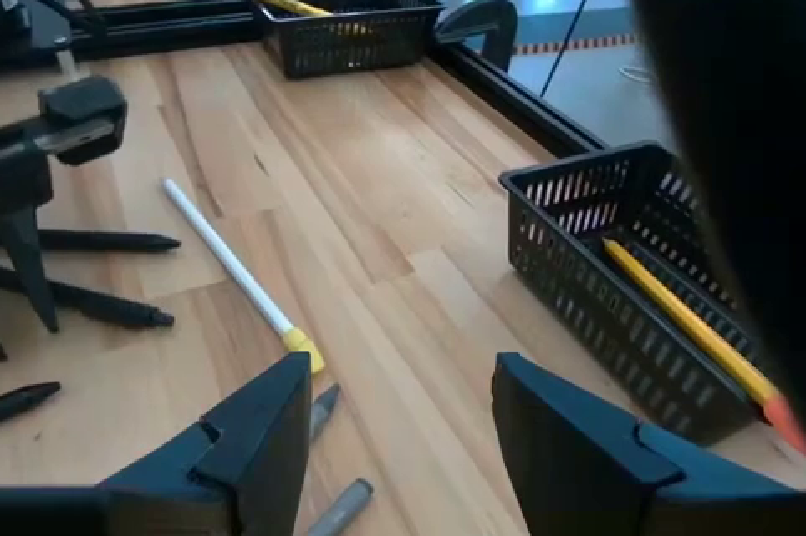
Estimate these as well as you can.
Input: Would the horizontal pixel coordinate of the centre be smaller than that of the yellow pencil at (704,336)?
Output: Yes
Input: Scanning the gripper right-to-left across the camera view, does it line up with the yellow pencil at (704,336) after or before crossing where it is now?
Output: Before
